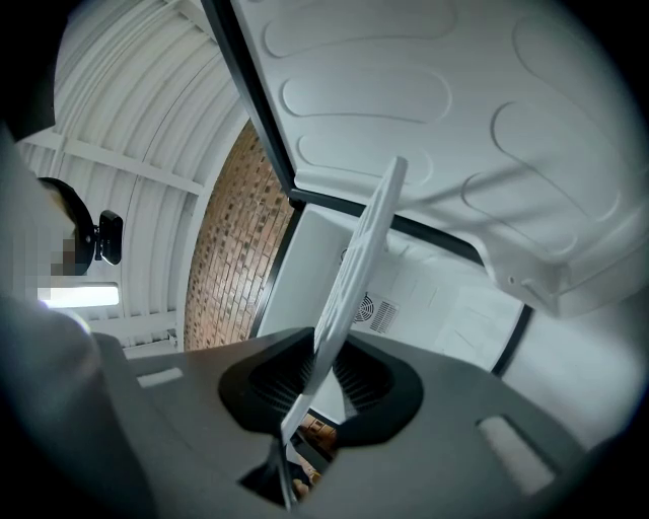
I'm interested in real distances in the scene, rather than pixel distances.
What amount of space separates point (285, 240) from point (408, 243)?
21.5cm

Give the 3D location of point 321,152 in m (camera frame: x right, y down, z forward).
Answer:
(-0.002, -0.111, 0.148)

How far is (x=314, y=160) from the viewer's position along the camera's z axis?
161 mm

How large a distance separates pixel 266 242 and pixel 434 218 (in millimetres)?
779

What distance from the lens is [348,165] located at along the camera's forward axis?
0.480ft

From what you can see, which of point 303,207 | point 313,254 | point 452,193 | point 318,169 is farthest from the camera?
point 313,254

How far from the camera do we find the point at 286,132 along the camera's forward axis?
0.143 m

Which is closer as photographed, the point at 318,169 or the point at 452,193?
the point at 452,193

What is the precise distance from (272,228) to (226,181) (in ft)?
2.249

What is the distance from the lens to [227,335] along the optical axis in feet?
2.869

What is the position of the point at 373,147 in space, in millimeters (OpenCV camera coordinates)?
(44, -95, 116)

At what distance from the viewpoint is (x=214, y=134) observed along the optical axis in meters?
1.162

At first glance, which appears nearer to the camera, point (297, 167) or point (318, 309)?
point (297, 167)

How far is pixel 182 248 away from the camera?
135.0 centimetres

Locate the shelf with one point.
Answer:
(361, 252)

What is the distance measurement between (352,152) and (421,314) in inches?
16.36

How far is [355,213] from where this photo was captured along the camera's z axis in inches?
8.21

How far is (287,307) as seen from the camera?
0.332m
